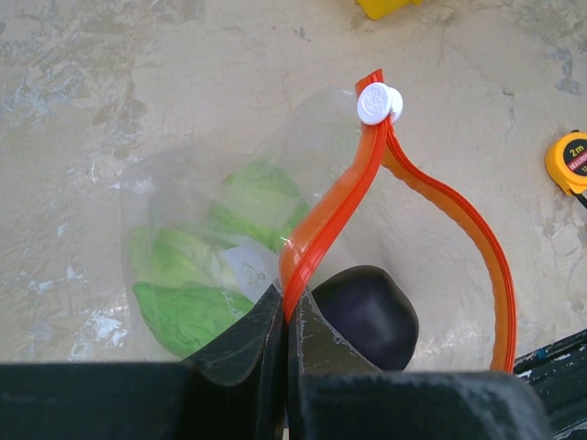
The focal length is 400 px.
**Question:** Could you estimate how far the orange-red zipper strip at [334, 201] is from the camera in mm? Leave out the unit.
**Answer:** 125

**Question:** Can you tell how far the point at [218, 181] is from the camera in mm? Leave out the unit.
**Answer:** 363

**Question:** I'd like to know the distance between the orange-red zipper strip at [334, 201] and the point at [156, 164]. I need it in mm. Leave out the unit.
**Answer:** 274

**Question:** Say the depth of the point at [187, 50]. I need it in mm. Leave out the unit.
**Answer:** 381

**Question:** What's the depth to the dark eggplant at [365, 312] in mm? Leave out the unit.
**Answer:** 242

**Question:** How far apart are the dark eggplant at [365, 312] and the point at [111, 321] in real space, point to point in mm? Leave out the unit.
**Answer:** 218

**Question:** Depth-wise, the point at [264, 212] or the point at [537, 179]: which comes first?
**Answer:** point at [264, 212]

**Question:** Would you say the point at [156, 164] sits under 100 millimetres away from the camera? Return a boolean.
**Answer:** False

